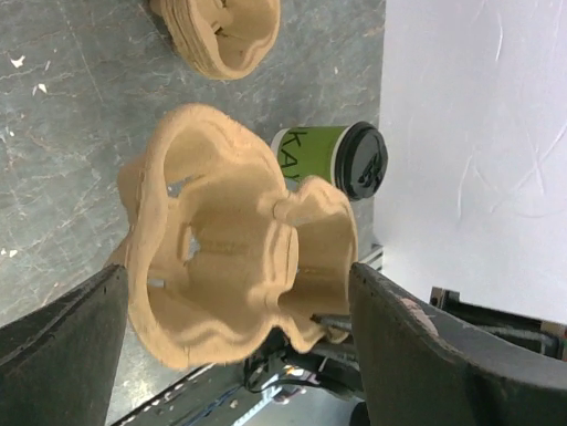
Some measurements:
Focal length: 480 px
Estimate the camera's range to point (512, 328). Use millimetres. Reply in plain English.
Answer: Somewhere near 276mm.
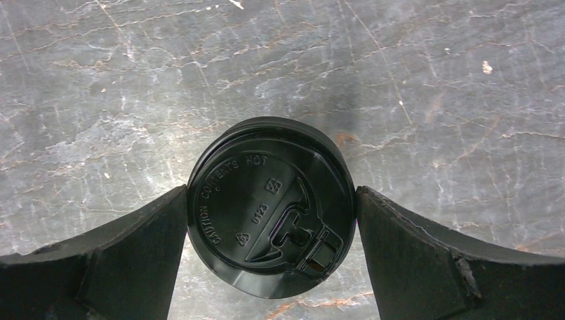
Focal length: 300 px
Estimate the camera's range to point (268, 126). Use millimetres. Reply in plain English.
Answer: Somewhere near 142mm.
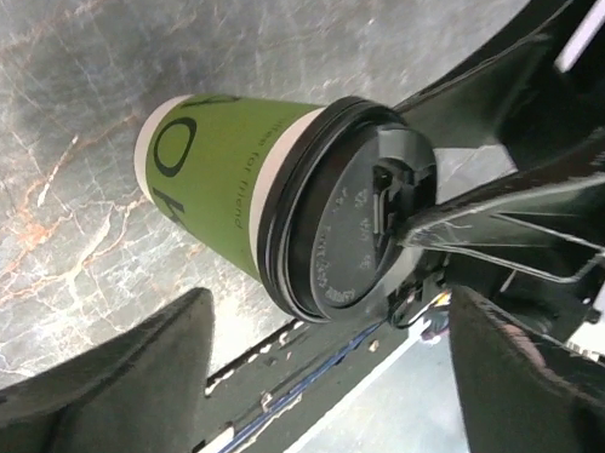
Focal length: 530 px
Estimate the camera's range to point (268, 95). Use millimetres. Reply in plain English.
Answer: Somewhere near 298mm.
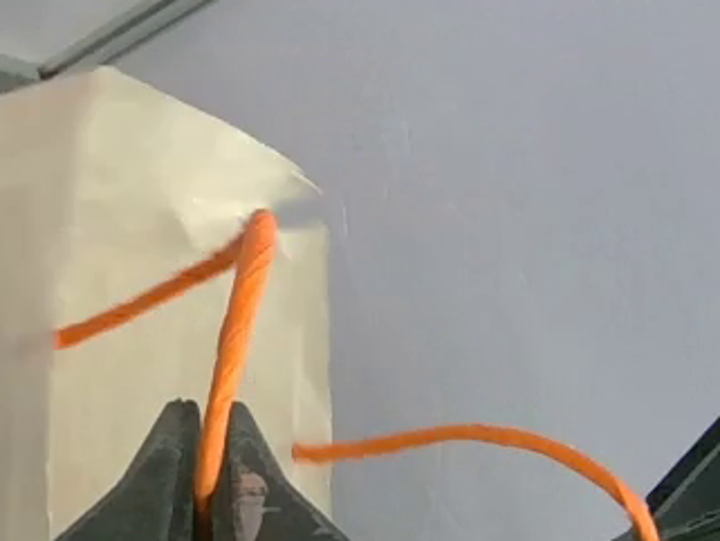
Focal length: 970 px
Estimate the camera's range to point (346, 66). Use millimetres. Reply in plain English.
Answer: Somewhere near 916mm.
